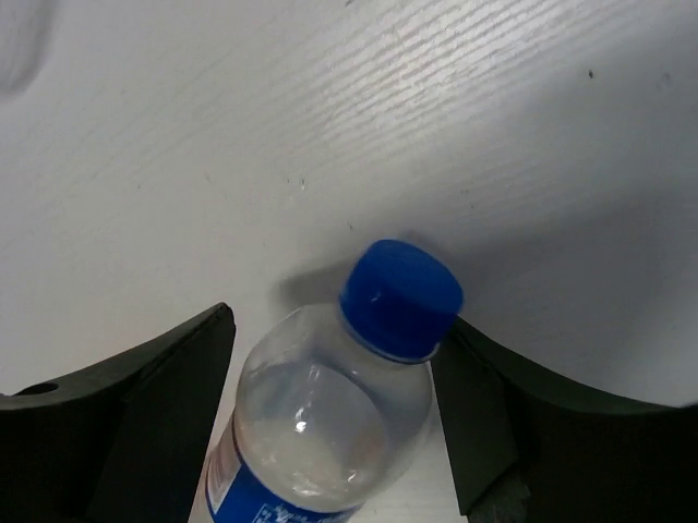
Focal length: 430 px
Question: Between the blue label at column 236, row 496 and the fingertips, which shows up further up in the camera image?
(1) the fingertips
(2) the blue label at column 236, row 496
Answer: (1) the fingertips

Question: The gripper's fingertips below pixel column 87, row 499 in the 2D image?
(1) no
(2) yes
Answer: (1) no

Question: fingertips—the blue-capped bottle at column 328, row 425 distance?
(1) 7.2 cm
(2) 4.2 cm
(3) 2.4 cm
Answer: (2) 4.2 cm

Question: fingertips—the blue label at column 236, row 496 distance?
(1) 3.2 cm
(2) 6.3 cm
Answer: (2) 6.3 cm

